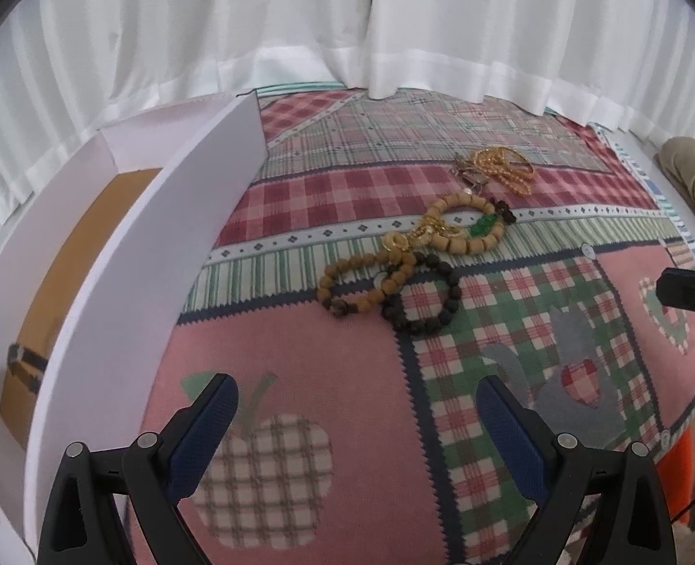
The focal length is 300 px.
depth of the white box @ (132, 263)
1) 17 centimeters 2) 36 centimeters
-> 1)
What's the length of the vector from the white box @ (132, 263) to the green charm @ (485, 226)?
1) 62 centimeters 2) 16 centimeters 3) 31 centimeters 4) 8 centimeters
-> 3)
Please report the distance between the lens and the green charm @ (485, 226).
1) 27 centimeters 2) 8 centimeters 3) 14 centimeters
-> 1)
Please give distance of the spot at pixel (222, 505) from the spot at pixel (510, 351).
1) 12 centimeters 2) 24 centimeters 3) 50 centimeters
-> 2)
